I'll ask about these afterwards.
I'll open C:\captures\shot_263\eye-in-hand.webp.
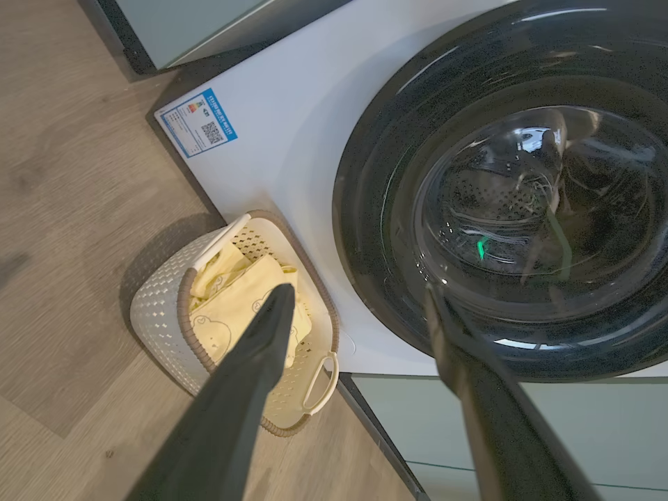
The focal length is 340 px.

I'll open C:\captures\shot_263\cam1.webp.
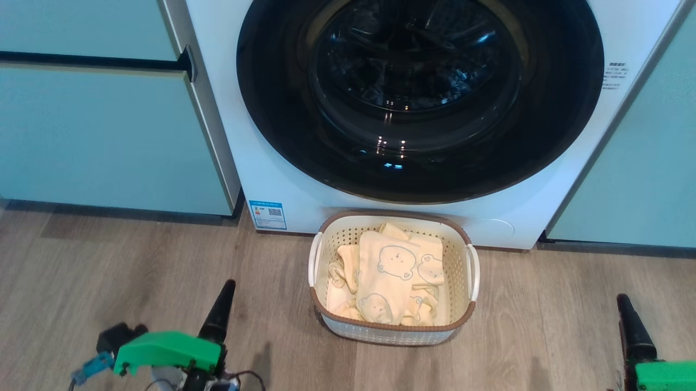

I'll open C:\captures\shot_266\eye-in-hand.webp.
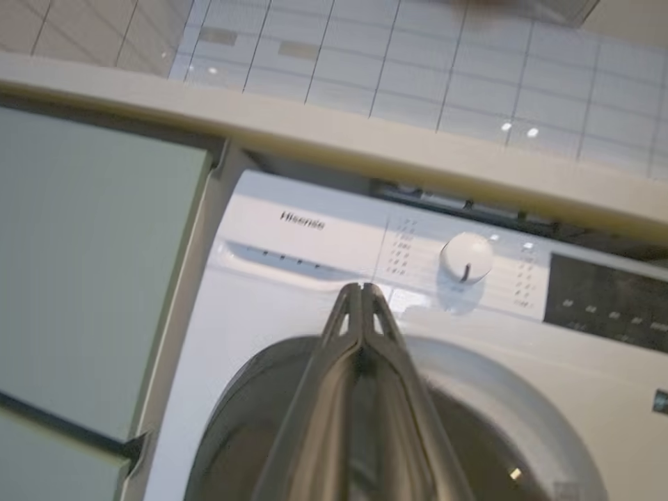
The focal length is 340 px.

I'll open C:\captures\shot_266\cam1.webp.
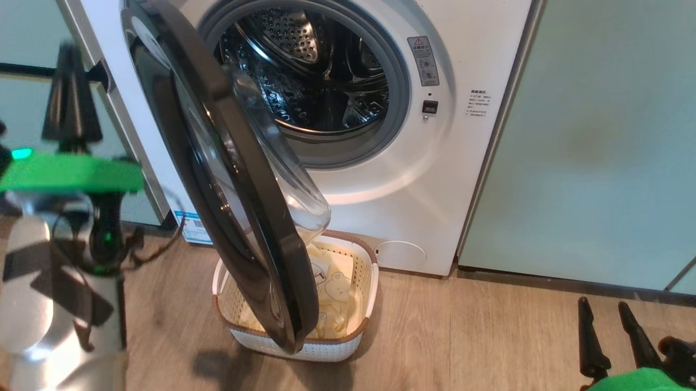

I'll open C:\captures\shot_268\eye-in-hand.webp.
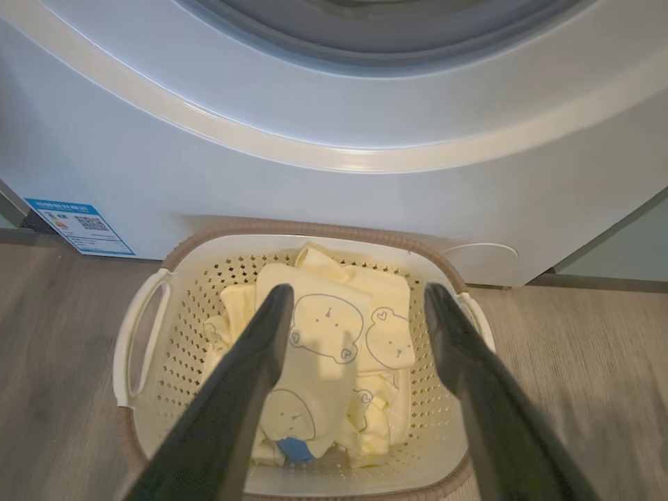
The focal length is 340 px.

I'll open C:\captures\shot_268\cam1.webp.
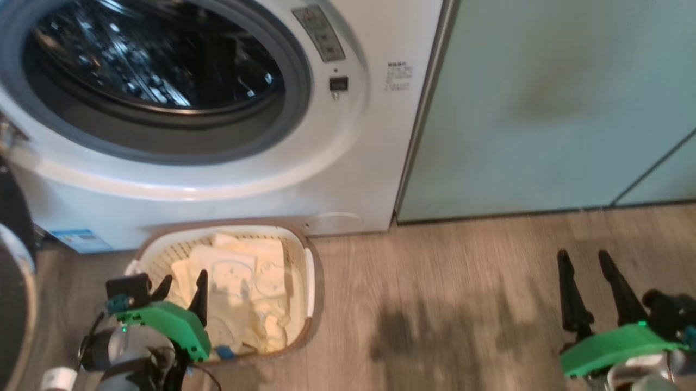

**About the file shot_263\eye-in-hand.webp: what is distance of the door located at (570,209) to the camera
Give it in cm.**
Its depth is about 38.3cm.

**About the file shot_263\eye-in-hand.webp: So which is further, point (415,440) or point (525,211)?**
Point (415,440) is deeper.

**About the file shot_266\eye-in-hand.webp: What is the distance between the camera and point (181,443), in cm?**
It's about 39.4cm away.

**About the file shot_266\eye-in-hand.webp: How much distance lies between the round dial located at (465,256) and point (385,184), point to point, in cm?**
Approximately 12.4cm.

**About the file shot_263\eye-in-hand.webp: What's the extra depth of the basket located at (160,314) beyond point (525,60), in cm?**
The basket located at (160,314) sits 11.4cm further back.

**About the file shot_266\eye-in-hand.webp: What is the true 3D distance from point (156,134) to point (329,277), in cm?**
Around 26.6cm.

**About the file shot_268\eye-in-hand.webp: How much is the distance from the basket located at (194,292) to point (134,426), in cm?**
I get 12.9cm.

